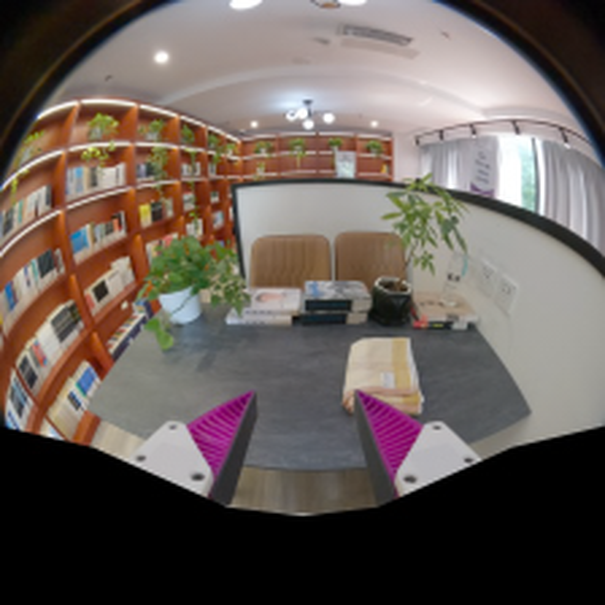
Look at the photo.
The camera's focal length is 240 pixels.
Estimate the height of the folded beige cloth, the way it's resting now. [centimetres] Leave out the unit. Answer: 6.4
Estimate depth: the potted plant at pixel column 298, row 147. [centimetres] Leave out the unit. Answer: 408.8
